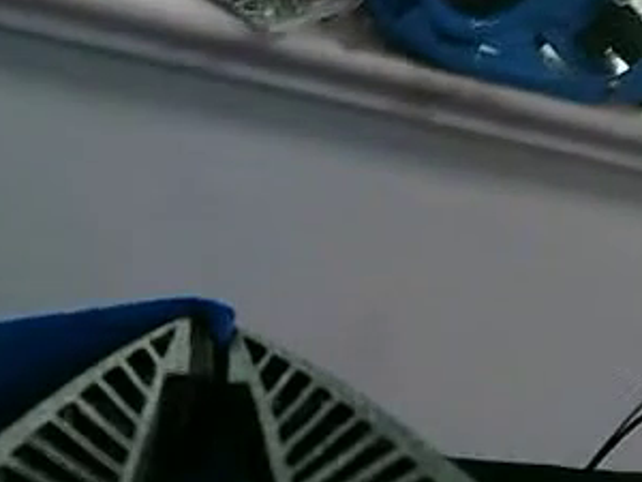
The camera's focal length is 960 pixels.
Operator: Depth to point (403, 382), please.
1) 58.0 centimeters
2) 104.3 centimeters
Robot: 1)
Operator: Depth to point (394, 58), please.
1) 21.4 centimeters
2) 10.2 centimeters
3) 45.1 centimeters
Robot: 3)
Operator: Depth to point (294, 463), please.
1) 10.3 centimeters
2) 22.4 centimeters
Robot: 1)
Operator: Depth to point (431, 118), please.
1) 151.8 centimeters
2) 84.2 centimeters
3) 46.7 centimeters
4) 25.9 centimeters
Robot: 3)
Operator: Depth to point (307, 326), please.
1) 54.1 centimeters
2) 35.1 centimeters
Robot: 1)
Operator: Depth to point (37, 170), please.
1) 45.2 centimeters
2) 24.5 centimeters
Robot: 1)
